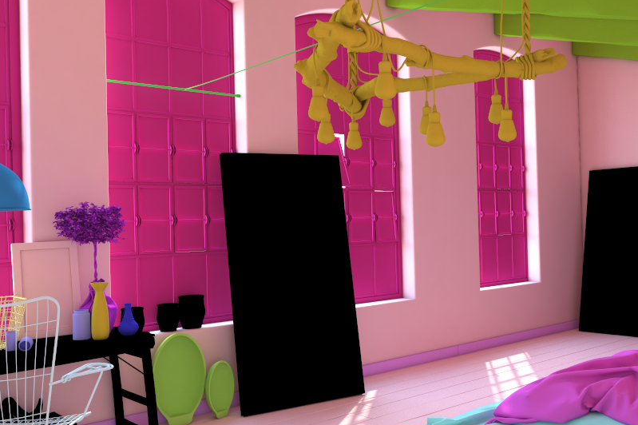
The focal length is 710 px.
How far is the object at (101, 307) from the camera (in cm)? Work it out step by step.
Edge pixels: (98, 281), (99, 340)
Actual size ≈ 39.6 cm
Size in the image = √((99 - 98)² + (340 - 281)²) = 59 px
Depth = focal length · actual size / size in the image = 710 · 39.6 / 59 = 476.5 cm
